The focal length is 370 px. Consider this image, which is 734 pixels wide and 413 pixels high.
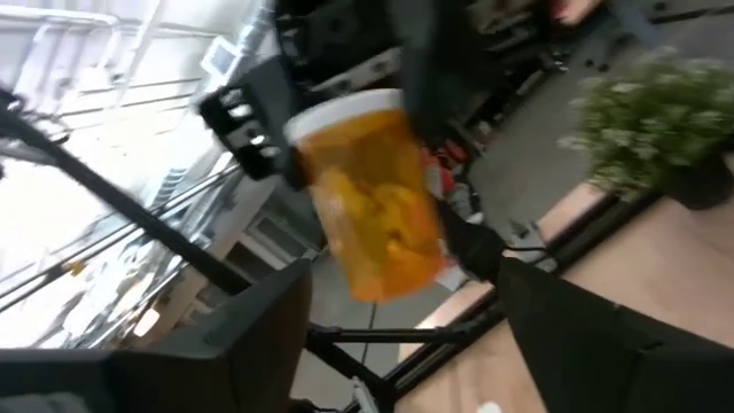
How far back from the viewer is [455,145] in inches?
168.58

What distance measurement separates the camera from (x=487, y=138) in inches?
170.75

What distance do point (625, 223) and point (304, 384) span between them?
3.528 m

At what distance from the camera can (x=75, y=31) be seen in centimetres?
246.5

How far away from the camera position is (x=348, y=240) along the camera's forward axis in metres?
0.130

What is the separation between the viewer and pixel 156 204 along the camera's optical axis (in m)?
4.413

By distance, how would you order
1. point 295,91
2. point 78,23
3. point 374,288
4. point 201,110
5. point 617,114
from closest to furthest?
1. point 374,288
2. point 295,91
3. point 201,110
4. point 617,114
5. point 78,23

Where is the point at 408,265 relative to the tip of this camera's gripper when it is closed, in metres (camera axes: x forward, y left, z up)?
(0.020, -0.004, -0.001)

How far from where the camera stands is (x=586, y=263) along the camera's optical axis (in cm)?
59.1

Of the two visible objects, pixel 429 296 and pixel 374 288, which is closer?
pixel 374 288

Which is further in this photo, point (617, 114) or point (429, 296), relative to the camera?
point (429, 296)

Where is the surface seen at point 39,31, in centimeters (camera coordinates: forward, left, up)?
(226.3, 202.6, 109.3)

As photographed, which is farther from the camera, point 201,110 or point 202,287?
point 202,287

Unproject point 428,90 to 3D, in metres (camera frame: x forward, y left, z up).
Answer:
(0.135, -0.022, 0.043)

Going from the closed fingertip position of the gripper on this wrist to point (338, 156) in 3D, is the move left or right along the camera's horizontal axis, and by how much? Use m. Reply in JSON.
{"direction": "left", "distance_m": 0.020}

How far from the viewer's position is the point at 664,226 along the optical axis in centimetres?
51.3

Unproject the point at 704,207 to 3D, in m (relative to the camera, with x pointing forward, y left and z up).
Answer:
(0.475, -0.436, 0.002)

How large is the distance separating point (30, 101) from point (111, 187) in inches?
106.44

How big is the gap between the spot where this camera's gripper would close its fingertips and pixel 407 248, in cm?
2.0

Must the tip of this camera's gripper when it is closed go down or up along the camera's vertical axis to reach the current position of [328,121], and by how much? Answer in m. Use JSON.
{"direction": "up", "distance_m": 0.047}

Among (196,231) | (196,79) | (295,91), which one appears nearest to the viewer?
(295,91)

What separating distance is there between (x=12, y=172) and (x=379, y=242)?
3578 millimetres

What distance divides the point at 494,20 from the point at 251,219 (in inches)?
206.56

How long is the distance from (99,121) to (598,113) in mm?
3804

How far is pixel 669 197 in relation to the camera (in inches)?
21.20

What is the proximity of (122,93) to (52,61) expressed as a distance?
663 millimetres

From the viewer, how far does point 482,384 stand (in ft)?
1.985
